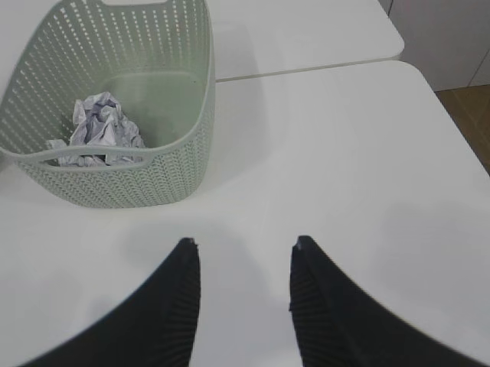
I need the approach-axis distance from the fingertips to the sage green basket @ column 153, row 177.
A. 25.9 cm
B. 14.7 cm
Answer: B. 14.7 cm
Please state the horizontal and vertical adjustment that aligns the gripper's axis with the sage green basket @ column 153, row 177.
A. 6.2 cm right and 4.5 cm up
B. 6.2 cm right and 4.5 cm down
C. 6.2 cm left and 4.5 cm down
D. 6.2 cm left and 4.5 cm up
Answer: C. 6.2 cm left and 4.5 cm down
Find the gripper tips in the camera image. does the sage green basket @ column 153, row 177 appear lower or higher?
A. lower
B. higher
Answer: B. higher
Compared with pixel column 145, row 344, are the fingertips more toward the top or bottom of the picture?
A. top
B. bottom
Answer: A. top
